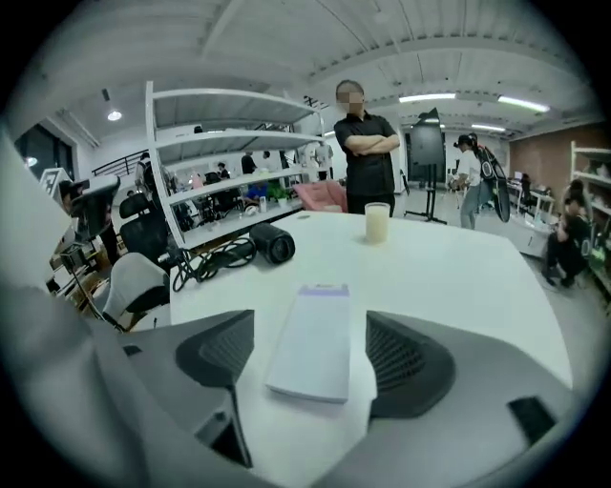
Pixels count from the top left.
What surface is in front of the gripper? A white tabletop
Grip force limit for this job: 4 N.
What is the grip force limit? 4 N
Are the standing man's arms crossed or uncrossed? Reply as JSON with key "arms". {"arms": "crossed"}
I want to know how far the pale cup @ 377,221 is from the flat white notepad @ 315,337. In m, please. 0.26 meters.
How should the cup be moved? Keep it upright, grip gently
